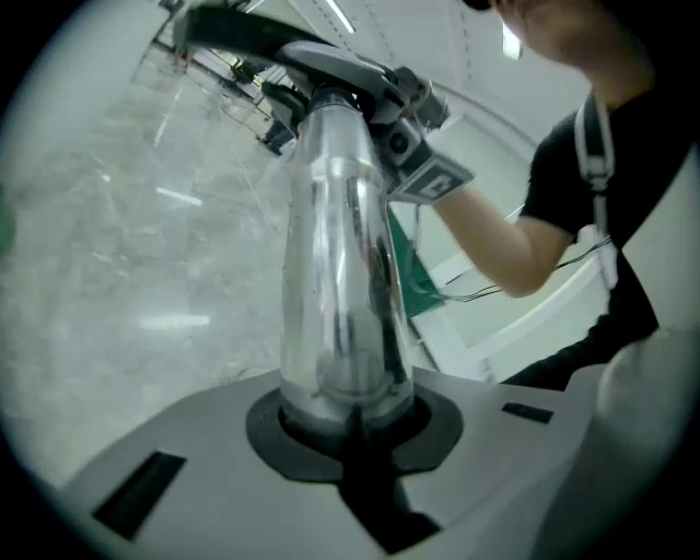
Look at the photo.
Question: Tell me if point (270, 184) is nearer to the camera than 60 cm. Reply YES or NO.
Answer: NO.

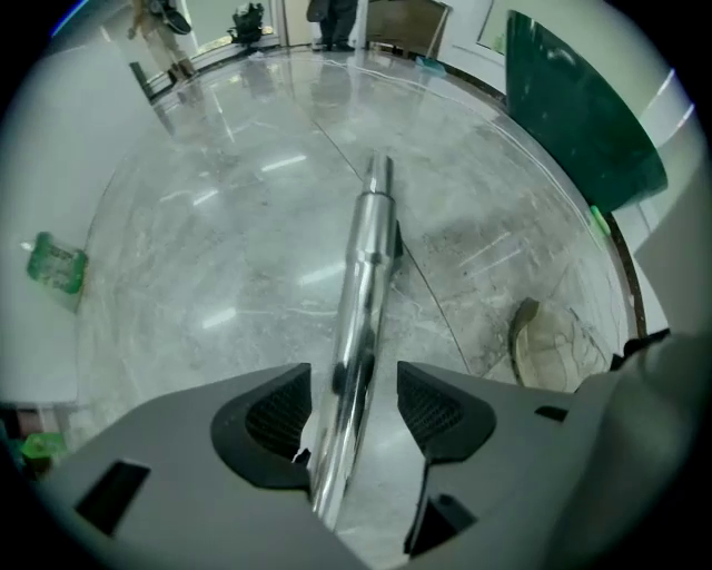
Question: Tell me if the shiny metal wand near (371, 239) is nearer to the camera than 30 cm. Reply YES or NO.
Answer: YES.

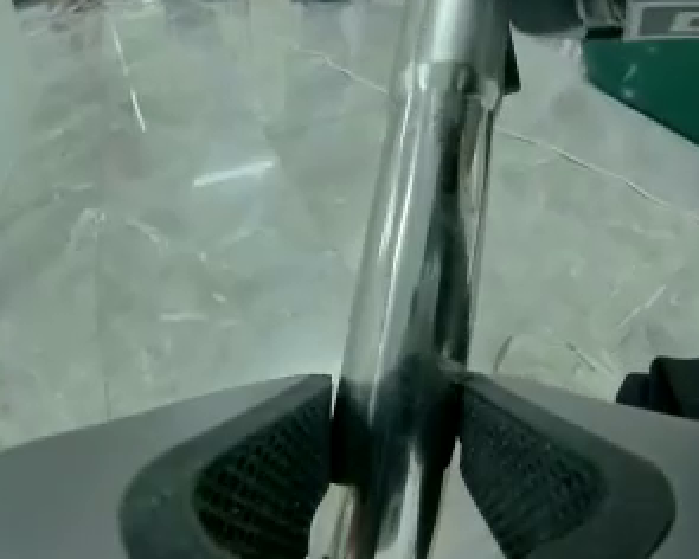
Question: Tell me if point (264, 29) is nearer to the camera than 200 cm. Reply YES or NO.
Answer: YES.

